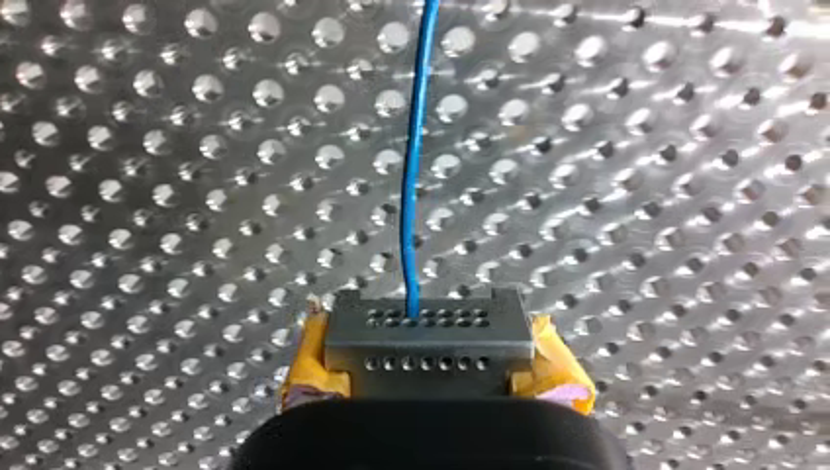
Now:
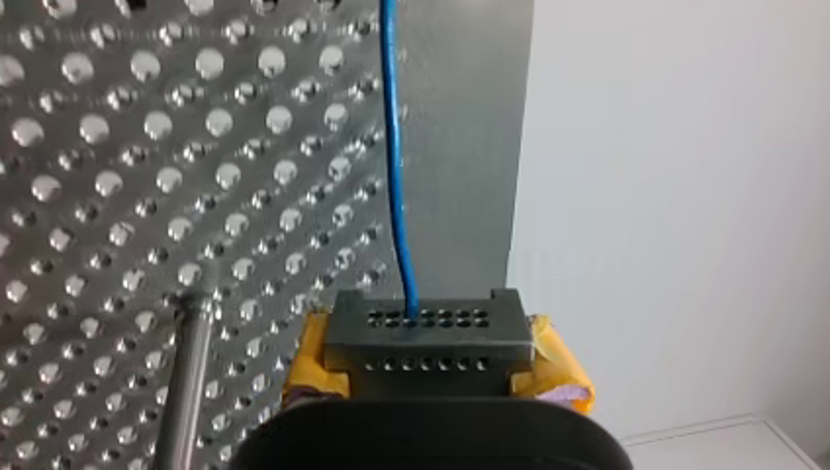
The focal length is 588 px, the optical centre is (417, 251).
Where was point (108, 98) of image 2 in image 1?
out of view
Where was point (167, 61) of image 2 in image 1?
out of view
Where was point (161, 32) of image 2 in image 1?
out of view
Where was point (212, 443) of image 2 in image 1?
out of view
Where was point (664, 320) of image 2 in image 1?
out of view
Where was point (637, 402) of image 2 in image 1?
out of view
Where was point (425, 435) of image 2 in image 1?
on the gripper
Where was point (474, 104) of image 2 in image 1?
out of view
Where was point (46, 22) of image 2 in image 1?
out of view
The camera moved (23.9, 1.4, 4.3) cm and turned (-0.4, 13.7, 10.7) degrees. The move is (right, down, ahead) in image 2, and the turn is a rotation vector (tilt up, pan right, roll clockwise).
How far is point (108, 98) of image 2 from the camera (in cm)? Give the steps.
Same point in image 1: out of view, so can't triangulate
Estimated depth ≈ 19.4 cm
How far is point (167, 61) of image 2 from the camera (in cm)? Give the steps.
Same point in image 1: out of view, so can't triangulate
Estimated depth ≈ 19.2 cm
